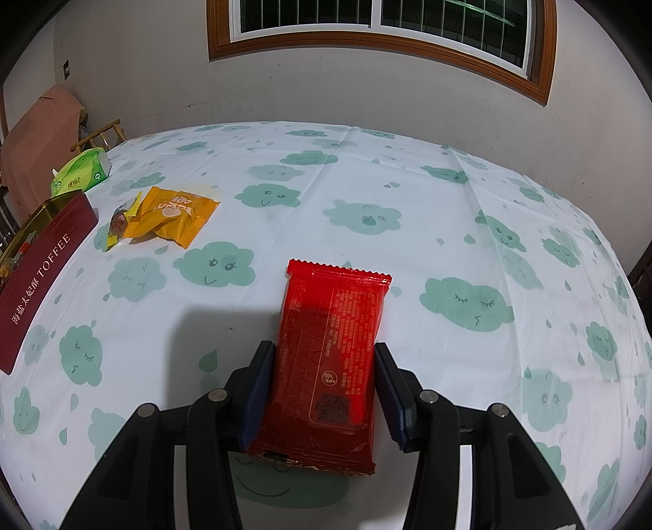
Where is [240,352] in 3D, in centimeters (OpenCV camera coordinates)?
(-4.4, 3.8, 12.7)

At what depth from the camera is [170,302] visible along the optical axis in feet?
0.480

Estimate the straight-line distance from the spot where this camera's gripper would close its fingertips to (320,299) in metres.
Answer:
0.027

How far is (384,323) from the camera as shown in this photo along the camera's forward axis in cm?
14.0

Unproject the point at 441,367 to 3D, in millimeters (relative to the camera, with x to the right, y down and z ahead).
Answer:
(67, 47, 122)

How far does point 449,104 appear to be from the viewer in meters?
0.725

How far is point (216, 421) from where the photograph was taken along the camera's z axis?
61mm

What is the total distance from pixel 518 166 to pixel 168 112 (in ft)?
6.128

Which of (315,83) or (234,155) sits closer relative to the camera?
(234,155)

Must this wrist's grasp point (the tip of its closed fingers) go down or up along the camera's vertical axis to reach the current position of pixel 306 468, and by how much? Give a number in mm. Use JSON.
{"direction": "down", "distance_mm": 42}

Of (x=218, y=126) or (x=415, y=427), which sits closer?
(x=415, y=427)

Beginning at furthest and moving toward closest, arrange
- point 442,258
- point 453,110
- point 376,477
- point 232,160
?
point 453,110 > point 232,160 > point 442,258 > point 376,477

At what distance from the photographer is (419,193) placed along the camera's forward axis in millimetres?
238

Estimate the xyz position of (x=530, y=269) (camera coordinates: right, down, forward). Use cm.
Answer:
(19.5, -1.1, 17.2)

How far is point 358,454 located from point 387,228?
164 mm

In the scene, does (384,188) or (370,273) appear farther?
(384,188)

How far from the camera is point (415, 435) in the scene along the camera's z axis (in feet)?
0.206

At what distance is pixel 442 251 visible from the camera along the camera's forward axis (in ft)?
0.595

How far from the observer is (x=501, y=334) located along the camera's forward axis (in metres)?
0.132

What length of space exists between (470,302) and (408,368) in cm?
7.0

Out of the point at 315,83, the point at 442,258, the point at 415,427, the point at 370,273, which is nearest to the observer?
the point at 415,427

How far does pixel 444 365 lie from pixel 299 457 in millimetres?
90

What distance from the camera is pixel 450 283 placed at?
0.160m

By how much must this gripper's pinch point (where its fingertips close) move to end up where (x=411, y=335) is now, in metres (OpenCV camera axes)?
(0.051, -0.006, 0.006)

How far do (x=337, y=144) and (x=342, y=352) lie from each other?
0.314m

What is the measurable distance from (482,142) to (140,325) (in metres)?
1.213

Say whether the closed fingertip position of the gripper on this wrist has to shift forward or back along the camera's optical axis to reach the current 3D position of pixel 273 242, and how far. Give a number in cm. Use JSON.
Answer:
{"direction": "forward", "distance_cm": 5.4}
